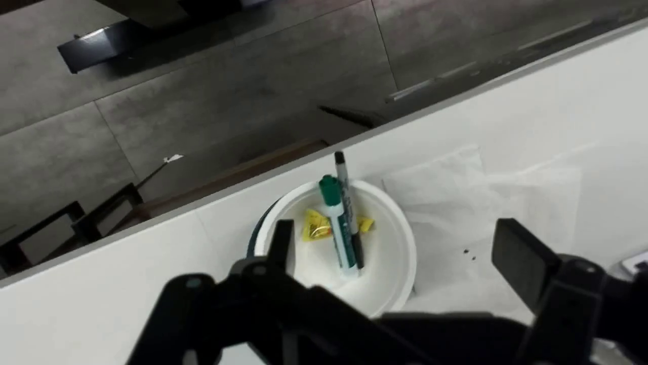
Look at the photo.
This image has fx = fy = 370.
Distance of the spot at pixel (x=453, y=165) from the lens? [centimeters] 46.4 cm
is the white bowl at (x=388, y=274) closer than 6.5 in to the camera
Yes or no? No
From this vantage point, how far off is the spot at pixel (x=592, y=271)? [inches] 4.4 in
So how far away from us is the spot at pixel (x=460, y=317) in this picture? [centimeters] 9.6 cm
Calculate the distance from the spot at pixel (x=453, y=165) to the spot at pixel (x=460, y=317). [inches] 15.5 in
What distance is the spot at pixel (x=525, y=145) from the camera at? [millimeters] 472 mm
